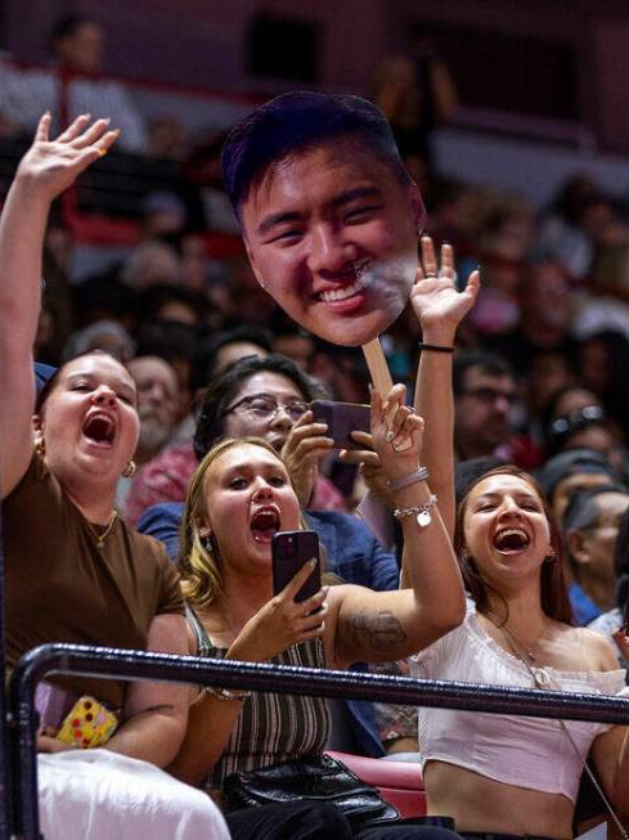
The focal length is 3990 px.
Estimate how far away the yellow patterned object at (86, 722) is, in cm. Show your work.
Edges: (103, 703), (72, 748)
Real size ≈ 8.6 cm
Apparent size = √((103 − 72)² + (748 − 703)²) = 55 px
Distance from the camera = focal length × real size ÷ apparent size = 3990 × 8.6 ÷ 55 = 623.9 cm
